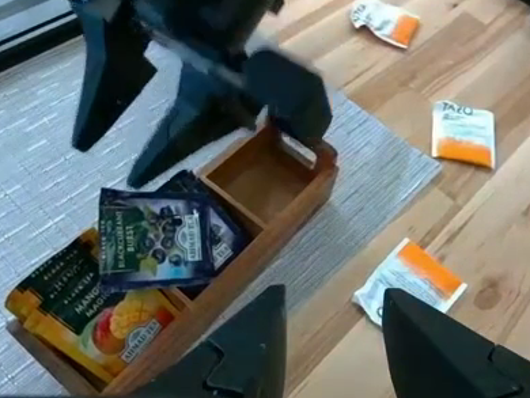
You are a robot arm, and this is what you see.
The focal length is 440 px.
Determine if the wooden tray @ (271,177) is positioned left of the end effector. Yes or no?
yes
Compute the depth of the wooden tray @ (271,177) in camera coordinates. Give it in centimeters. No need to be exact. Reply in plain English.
40cm, roughly.
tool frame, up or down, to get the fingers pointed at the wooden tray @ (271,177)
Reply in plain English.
Shift down.
